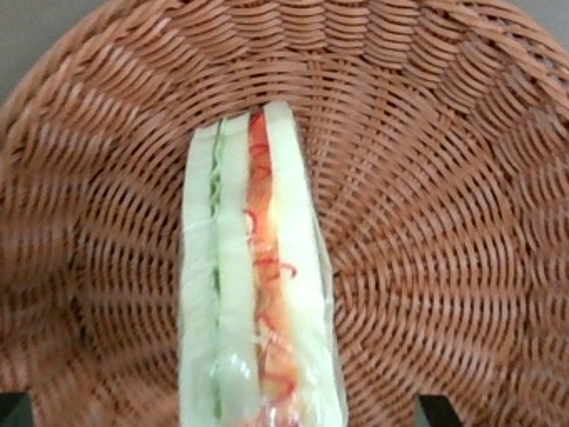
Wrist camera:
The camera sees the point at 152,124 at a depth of 30.2 cm.
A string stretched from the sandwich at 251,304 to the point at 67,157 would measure 12.4 cm.
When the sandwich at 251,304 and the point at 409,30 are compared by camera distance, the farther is the point at 409,30.
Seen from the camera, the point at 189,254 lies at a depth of 24.2 cm.
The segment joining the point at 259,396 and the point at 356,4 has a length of 16.0 cm.
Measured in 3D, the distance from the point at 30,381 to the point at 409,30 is 22.7 cm.
